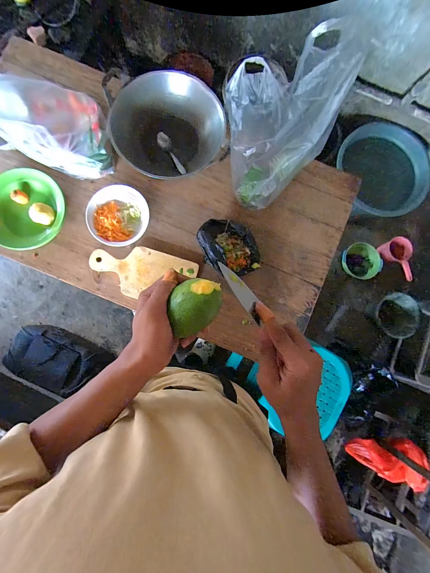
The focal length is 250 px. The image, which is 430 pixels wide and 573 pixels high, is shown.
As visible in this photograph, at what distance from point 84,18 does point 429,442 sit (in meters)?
2.719

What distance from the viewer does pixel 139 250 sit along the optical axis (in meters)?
0.673

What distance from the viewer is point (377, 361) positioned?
4.242 ft

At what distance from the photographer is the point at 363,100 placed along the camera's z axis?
131.4cm

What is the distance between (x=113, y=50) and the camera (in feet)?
4.028

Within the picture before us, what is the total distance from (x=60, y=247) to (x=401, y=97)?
1654mm

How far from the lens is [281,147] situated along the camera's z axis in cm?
57.6

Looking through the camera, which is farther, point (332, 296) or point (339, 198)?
point (332, 296)

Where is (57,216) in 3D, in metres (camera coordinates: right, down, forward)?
(-0.421, -0.184, 0.652)

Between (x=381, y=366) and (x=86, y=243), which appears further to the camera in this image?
(x=381, y=366)

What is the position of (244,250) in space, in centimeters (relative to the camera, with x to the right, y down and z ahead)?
(7.4, -9.5, 68.0)

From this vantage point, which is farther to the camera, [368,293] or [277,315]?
[368,293]

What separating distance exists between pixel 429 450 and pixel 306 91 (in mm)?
1907

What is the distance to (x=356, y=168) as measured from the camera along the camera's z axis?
1549mm

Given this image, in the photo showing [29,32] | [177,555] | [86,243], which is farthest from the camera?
[29,32]

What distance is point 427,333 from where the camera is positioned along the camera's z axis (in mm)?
1318

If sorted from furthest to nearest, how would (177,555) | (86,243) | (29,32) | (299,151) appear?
(29,32), (86,243), (299,151), (177,555)

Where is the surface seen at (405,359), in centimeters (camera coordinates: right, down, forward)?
(100.0, 38.7, 136.4)

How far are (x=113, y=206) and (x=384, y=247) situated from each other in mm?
1555

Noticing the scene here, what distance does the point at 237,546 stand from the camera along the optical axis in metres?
0.161

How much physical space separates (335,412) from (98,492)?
835 mm

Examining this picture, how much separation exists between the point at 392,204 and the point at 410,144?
11.98 inches

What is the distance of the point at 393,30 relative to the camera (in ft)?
3.528
